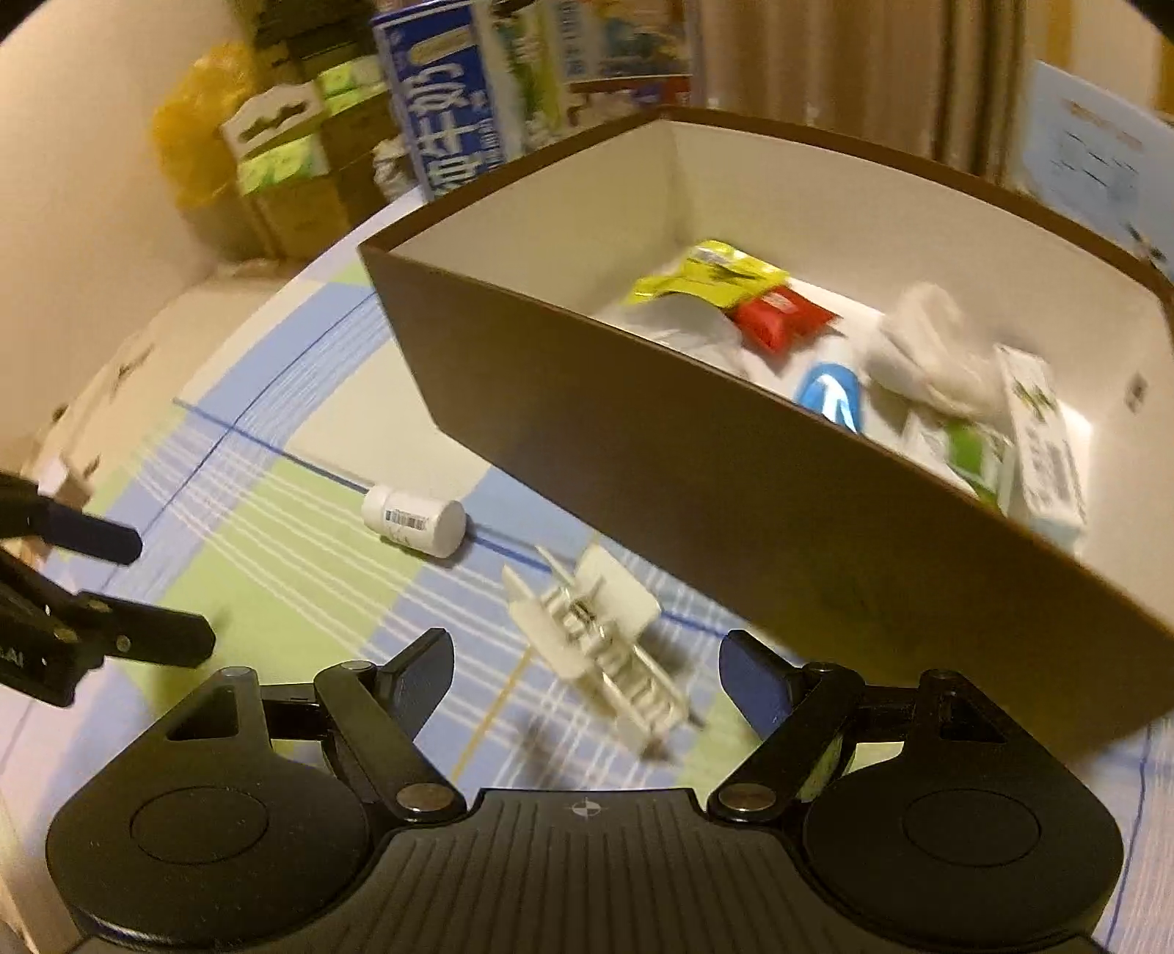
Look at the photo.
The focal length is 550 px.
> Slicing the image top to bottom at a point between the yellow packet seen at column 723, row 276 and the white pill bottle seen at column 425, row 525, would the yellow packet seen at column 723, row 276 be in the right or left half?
right
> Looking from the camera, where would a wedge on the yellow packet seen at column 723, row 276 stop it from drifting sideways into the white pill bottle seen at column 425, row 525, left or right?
left
